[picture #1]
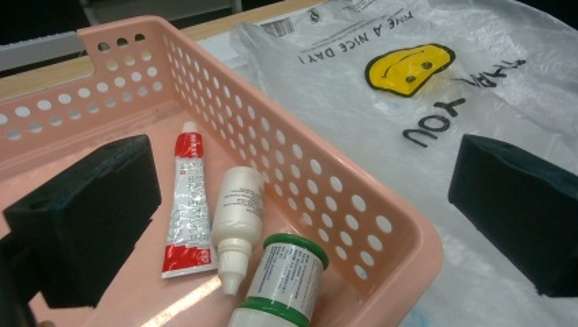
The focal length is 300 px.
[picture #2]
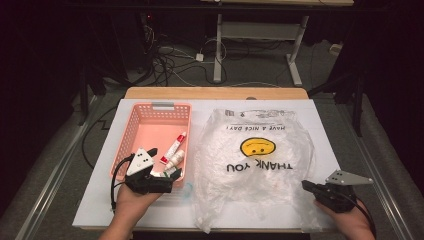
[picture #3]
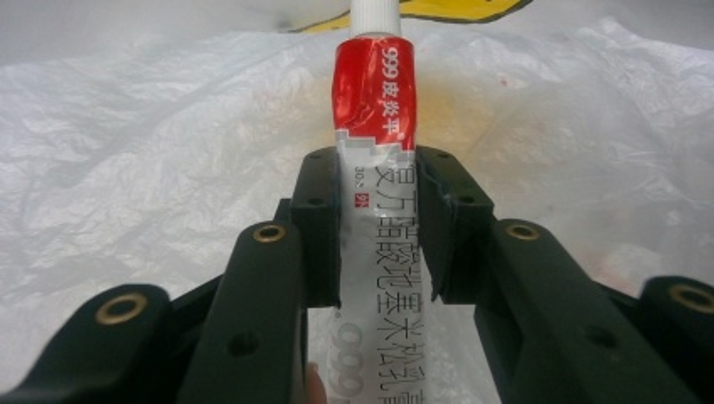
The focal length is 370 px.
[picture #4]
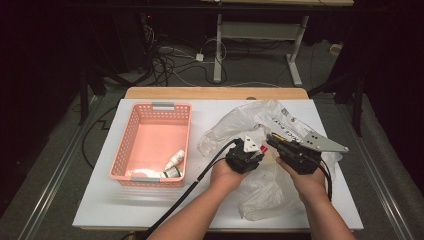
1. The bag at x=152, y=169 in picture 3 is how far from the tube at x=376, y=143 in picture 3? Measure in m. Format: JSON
{"result_m": 0.124}
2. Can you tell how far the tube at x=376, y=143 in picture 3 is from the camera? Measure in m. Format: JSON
{"result_m": 0.095}
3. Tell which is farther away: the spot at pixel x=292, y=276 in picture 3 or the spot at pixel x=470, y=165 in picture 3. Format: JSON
{"result": "spot at pixel x=470, y=165 in picture 3"}
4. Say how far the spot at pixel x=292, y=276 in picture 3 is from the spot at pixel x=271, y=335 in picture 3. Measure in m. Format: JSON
{"result_m": 0.014}
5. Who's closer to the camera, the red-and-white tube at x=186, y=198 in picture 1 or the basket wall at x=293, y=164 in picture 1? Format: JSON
{"result": "basket wall"}
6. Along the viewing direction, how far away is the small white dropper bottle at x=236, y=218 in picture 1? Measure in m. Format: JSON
{"result_m": 0.179}
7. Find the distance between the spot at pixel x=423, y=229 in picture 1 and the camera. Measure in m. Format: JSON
{"result_m": 0.116}
